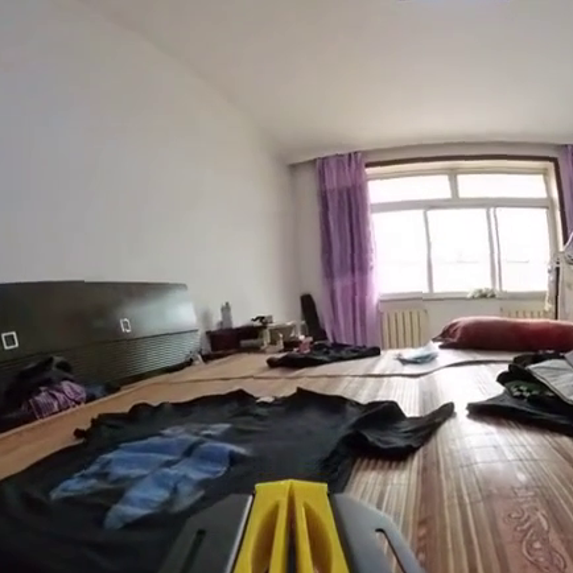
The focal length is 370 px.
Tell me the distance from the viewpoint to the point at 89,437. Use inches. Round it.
~35 in.
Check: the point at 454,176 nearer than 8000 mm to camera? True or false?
True.
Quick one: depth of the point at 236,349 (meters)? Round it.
~3.23 m.
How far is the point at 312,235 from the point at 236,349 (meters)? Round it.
~3.14 m.
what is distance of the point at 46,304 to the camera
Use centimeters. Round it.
~189 cm.
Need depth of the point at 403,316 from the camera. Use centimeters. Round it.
~547 cm.
